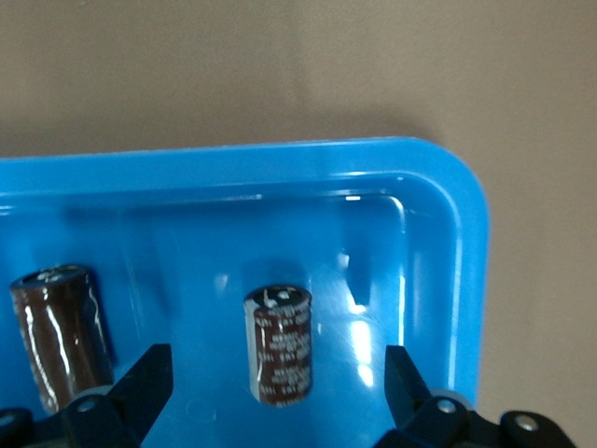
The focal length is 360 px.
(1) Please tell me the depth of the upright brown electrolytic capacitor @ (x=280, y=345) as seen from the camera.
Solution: 0.150 metres
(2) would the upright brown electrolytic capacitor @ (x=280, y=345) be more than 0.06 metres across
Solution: No
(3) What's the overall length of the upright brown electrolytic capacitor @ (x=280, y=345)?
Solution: 0.053 metres
